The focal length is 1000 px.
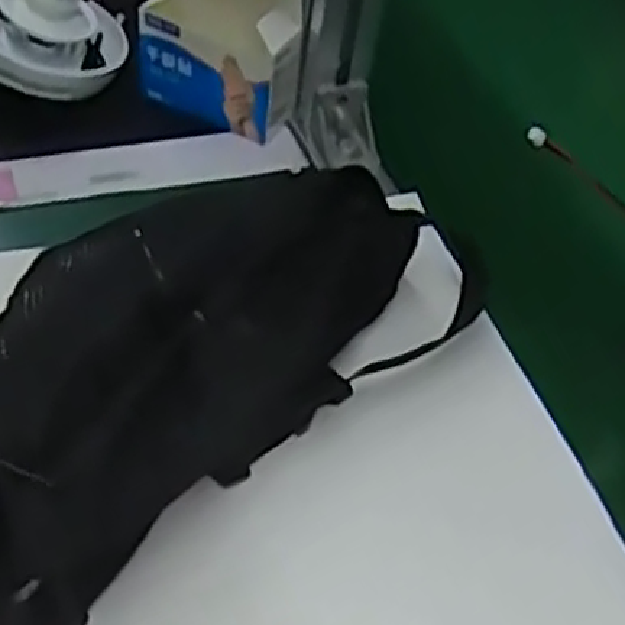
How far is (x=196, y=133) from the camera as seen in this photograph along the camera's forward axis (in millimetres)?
627

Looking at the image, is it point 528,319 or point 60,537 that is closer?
point 60,537

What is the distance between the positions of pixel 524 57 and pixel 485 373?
0.743 meters

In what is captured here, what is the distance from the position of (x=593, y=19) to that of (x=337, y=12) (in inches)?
24.71

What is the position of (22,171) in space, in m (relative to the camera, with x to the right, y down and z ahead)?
(-0.174, -0.085, 0.591)

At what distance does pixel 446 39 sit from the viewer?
1094mm

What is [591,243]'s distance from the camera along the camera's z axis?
1115 millimetres

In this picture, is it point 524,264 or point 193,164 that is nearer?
point 193,164

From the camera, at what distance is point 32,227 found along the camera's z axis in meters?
0.553

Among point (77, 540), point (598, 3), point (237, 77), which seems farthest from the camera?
point (598, 3)

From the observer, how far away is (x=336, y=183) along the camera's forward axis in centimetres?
52.8

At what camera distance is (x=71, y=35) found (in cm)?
61.8

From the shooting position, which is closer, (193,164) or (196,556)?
(196,556)

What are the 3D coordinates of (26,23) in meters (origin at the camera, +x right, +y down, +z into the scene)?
(-0.179, -0.181, 0.620)

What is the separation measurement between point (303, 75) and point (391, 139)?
0.578m

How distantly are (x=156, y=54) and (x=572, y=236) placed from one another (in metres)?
0.633

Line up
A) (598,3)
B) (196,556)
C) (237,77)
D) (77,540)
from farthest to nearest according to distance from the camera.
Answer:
(598,3)
(237,77)
(196,556)
(77,540)

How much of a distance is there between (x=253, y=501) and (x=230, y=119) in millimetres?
268

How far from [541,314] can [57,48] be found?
2.240 ft

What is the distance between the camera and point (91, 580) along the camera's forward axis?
390 millimetres

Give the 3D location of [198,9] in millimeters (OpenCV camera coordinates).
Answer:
(-69, -184, 606)

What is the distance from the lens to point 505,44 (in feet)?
3.688

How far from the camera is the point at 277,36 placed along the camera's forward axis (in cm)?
59.0
